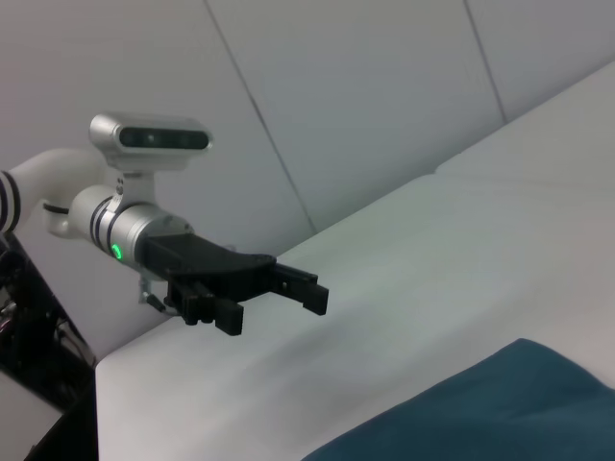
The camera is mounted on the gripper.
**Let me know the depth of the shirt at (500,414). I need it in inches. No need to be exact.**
It's about 14 in away.

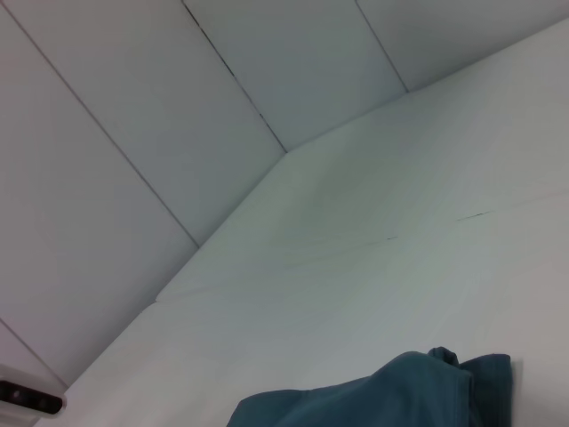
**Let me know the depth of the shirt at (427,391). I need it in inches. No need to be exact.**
It's about 15 in away.

